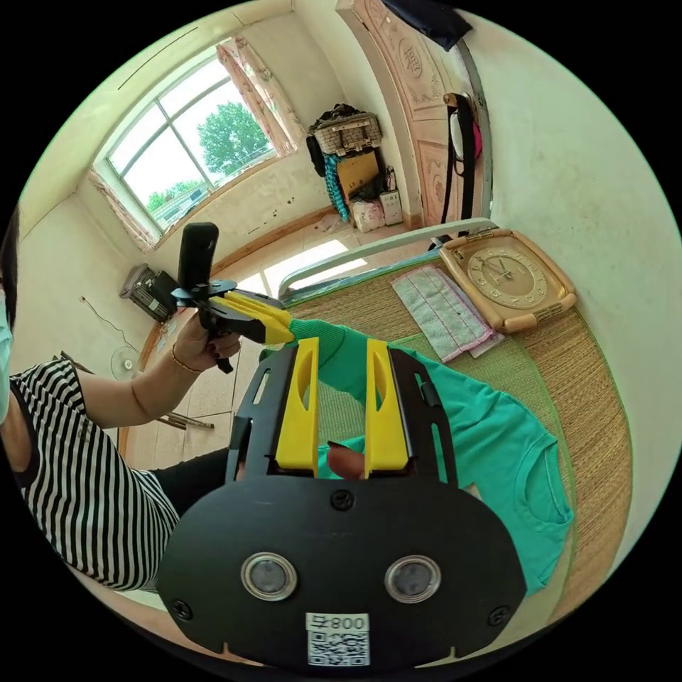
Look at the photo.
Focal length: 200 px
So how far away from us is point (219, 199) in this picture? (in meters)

1.759 meters

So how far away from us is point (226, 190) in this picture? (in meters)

1.683 meters

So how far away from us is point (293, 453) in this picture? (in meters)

0.061 meters

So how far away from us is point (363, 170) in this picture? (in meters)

1.253 meters

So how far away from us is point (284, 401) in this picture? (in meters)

0.078 meters

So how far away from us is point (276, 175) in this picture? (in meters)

1.647 meters

